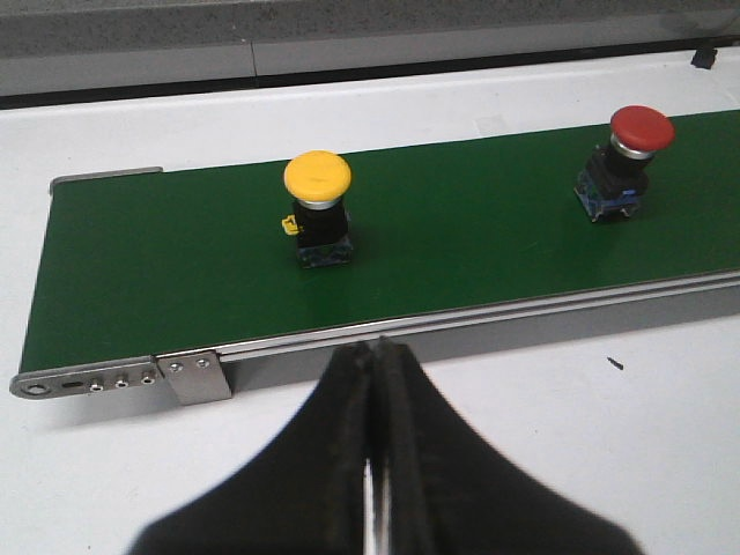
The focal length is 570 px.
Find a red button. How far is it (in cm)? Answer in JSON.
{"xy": [641, 127], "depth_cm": 35.8}
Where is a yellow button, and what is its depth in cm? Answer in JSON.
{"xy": [317, 176], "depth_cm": 32.4}
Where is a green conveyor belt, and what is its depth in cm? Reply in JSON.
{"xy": [163, 263], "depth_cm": 37.3}
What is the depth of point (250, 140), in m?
0.543
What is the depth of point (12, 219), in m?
0.478
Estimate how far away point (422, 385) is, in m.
0.091
